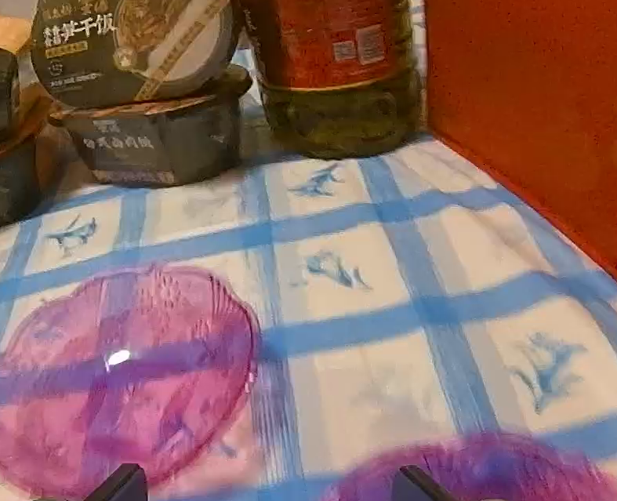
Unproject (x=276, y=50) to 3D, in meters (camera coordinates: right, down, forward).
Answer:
(-0.026, -0.178, 0.498)

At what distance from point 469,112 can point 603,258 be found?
16.9 cm

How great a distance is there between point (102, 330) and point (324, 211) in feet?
0.647

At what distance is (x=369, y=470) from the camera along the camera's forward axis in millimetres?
245

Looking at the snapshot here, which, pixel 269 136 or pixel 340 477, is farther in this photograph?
pixel 269 136

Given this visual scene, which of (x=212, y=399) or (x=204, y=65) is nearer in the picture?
(x=212, y=399)

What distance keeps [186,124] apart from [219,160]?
0.170 feet

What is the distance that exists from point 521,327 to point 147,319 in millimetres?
248

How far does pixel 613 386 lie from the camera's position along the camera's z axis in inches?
11.89

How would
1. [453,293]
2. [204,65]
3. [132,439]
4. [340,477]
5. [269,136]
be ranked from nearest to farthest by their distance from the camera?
[340,477] < [132,439] < [453,293] < [204,65] < [269,136]

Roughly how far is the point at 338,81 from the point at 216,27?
0.114 metres

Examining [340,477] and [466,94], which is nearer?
[340,477]

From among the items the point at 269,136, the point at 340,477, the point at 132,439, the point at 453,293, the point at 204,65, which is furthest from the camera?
the point at 269,136

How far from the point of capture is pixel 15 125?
0.506 metres

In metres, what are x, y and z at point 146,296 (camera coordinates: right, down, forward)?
(-0.112, 0.031, 0.396)

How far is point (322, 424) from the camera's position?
0.318 meters

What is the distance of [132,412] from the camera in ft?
1.125

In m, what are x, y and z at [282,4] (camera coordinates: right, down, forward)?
(-0.019, -0.208, 0.463)

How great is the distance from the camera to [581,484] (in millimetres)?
224

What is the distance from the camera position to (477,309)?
14.52 inches

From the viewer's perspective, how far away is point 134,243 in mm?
478

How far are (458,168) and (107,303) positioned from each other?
0.311 metres

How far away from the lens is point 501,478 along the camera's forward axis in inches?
9.40
